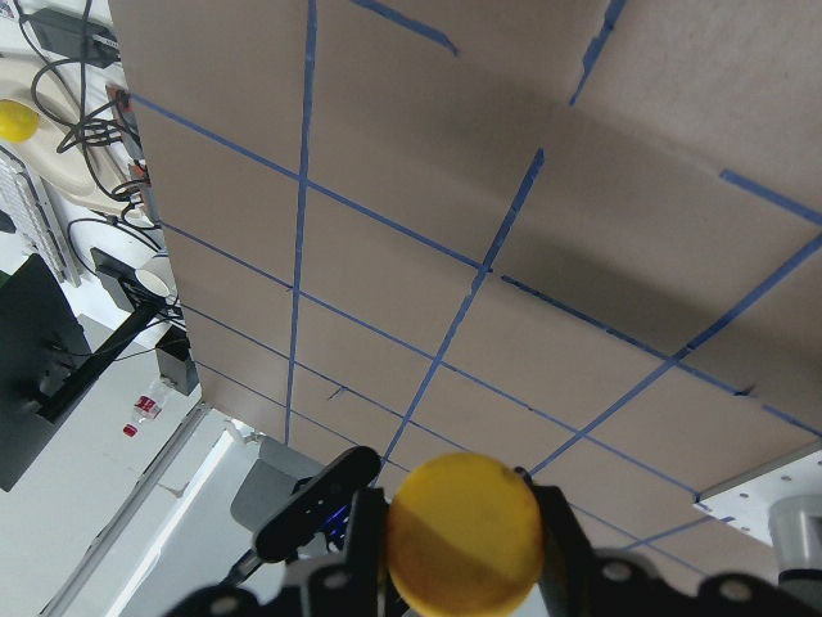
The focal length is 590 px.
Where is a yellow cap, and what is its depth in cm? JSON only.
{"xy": [464, 540], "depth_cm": 13.6}
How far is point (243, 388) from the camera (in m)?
1.328
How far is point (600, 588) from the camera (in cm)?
10.8
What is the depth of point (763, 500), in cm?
79.4
